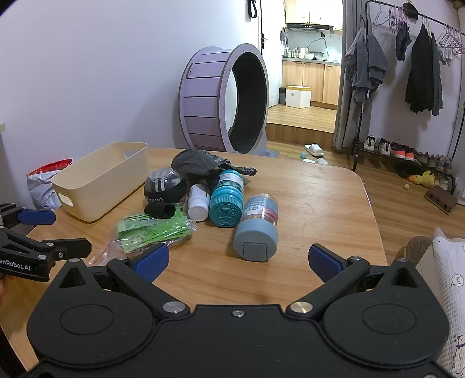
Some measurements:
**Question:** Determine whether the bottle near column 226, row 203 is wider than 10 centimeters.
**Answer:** No.

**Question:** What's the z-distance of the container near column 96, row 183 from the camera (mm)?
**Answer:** About 286 millimeters.

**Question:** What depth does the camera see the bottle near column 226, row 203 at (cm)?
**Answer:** About 28.0 centimeters.

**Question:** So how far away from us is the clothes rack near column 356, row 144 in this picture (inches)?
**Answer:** About 63.0 inches.

